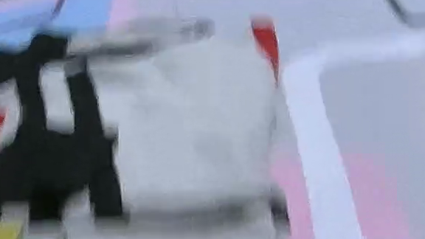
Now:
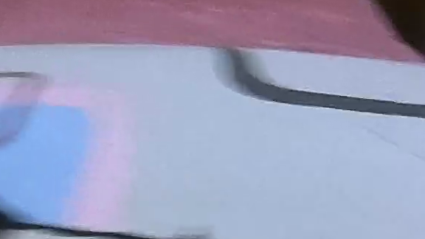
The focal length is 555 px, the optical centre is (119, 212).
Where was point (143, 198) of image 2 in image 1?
[143, 20]
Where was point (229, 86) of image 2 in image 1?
out of view
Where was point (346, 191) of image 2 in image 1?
out of view
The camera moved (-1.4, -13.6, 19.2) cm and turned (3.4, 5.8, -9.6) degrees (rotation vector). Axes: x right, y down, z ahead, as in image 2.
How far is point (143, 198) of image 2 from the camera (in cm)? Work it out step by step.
Same point in image 1: (143, 20)
Lens distortion: too large to triangulate
Estimated depth ≈ 30.2 cm
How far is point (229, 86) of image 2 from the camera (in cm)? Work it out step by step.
Same point in image 1: out of view, so can't triangulate
Estimated depth ≈ 40.4 cm
